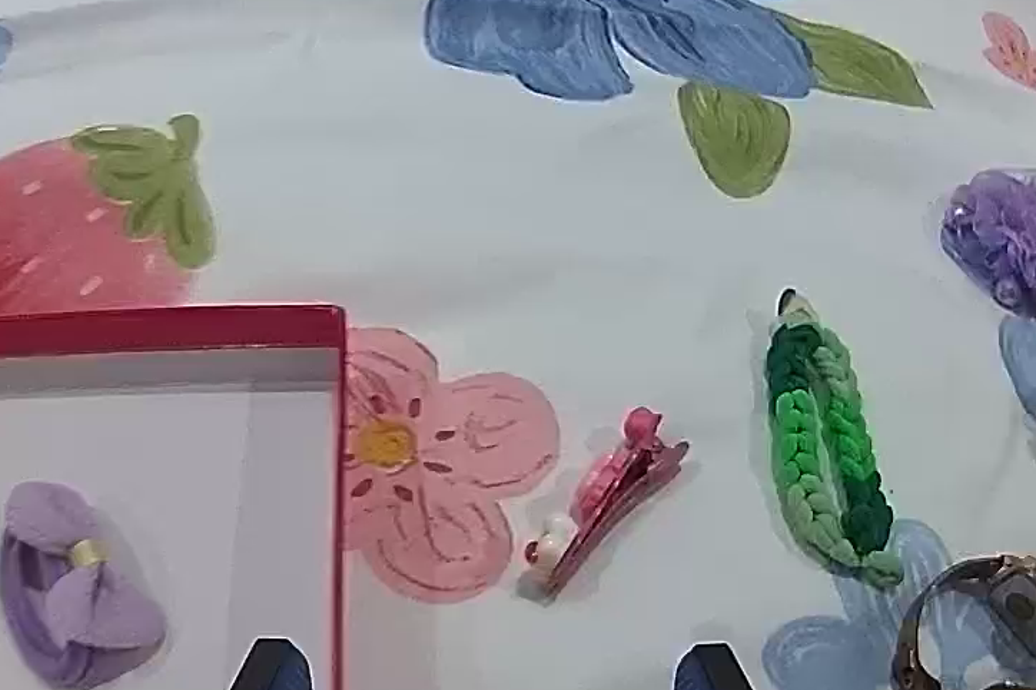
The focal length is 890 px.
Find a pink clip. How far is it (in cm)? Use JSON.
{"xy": [606, 501], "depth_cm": 22.4}
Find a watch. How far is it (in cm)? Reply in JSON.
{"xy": [992, 666], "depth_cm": 22.0}
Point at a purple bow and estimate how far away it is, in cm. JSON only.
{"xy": [76, 609], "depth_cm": 18.0}
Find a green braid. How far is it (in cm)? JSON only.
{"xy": [827, 451], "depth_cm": 24.4}
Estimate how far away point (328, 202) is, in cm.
27.1
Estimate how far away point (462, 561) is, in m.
0.217
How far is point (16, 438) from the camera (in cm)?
22.0
